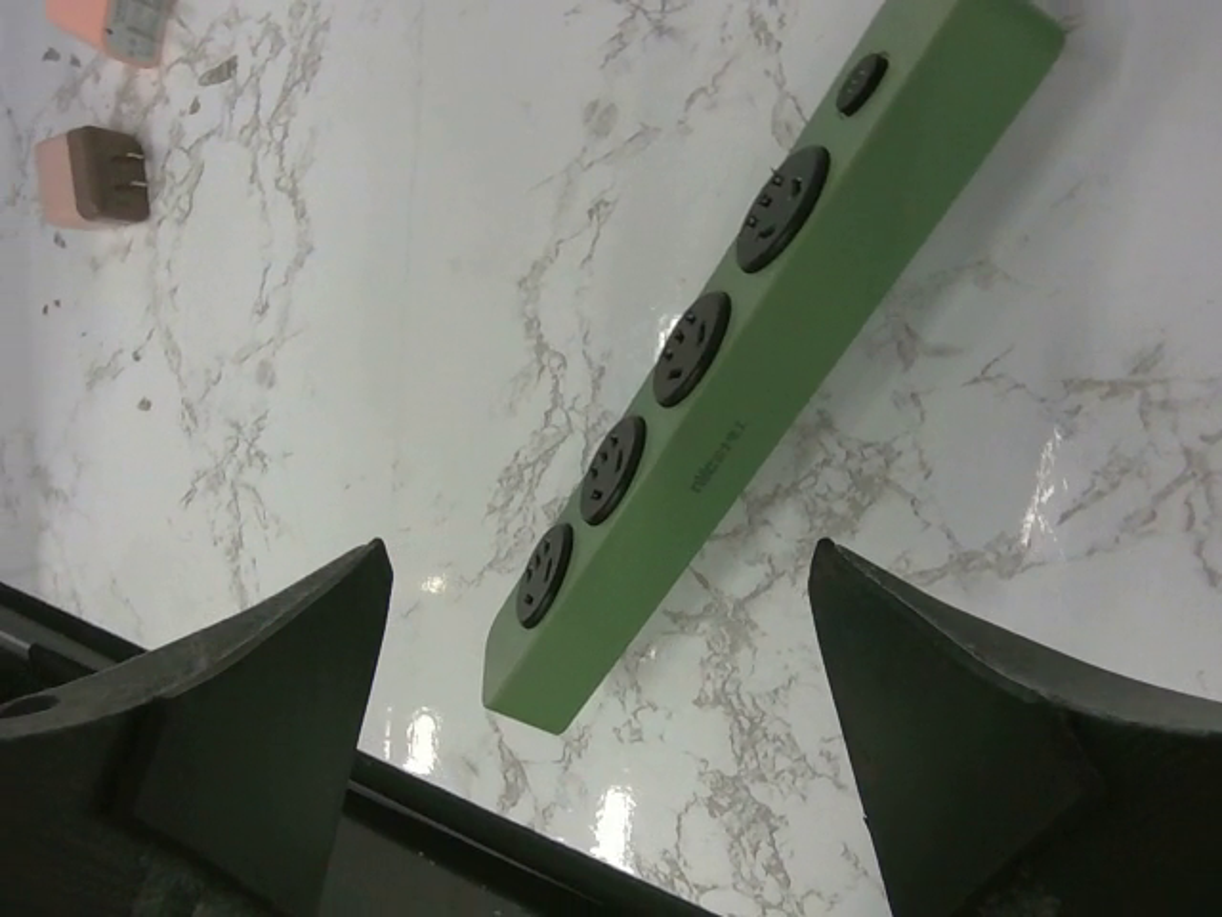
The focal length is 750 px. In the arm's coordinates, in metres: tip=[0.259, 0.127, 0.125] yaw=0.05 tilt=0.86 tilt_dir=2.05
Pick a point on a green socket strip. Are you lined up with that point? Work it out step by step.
Green socket strip: pixel (940, 75)
Where the gripper would land if lowered vertically: (711, 507)
Gap right in the image ≈ 0.057 m
Gap up in the image ≈ 0.104 m
Image right, in the arm's axes = (cos(yaw), sin(yaw)) = (cos(0.05), sin(0.05)) = (0.999, 0.050)
Image up, in the arm's axes = (-sin(yaw), cos(yaw)) = (-0.050, 0.999)
Move = gap right × image right + gap up × image up = 0.057 × (0.999, 0.050) + 0.104 × (-0.050, 0.999) = (0.052, 0.107) m
New position = tip + move = (0.259, 0.127) + (0.052, 0.107) = (0.311, 0.234) m
Length of the move = √(0.052² + 0.107²) = 0.119 m
Lined up (within 0.02 m)? 0.119 ≥ 0.02, so no
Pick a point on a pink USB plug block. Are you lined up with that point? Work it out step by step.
Pink USB plug block: pixel (90, 167)
Where the gripper would land if lowered vertically: (711, 507)
Gap right in the image ≈ -0.300 m
Gap up in the image ≈ 0.136 m
Image right, in the arm's axes = (cos(yaw), sin(yaw)) = (cos(0.05), sin(0.05)) = (0.999, 0.050)
Image up, in the arm's axes = (-sin(yaw), cos(yaw)) = (-0.050, 0.999)
Move = gap right × image right + gap up × image up = -0.300 × (0.999, 0.050) + 0.136 × (-0.050, 0.999) = (-0.306, 0.121) m
New position = tip + move = (0.259, 0.127) + (-0.306, 0.121) = (-0.047, 0.248) m
Length of the move = √((-0.306)² + 0.121²) = 0.329 m
Lined up (within 0.02 m)? 0.329 ≥ 0.02, so no
